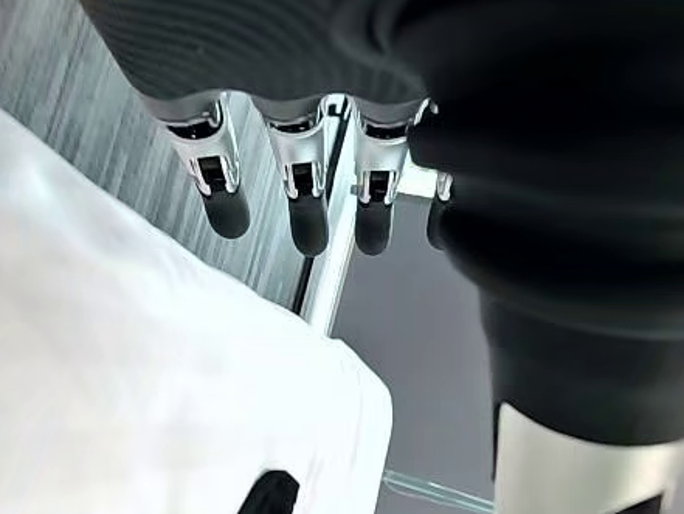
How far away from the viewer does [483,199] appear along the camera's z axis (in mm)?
70

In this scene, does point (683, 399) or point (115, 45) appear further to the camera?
point (115, 45)

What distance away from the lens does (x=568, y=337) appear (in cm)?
7.1

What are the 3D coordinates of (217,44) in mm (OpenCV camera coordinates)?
(-21, -35, 90)

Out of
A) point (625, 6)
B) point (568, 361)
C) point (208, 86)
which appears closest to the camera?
point (625, 6)

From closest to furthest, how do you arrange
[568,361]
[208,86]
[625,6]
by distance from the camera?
[625,6] < [568,361] < [208,86]

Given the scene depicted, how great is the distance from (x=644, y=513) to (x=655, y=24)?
78 mm

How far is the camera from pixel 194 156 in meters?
0.159

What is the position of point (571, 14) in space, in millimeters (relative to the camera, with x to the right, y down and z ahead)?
(24, -25, 54)

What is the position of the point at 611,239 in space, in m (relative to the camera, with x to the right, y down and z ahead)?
(0.035, -0.002, 0.062)

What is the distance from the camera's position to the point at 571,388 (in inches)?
2.93

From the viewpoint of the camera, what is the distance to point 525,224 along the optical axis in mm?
68

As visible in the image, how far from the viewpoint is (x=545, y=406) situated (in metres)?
0.079

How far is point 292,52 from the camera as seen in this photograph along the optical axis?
87mm

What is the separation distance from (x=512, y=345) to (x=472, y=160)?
32 millimetres

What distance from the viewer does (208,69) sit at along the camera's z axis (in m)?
0.098

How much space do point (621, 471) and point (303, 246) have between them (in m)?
0.142

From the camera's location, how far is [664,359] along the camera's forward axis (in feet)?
0.220

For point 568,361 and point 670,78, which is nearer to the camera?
point 670,78

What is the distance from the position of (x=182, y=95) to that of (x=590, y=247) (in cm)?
8.7

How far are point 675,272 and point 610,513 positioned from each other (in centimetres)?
4.9

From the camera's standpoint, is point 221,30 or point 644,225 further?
point 221,30

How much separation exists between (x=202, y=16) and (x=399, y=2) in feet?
0.117
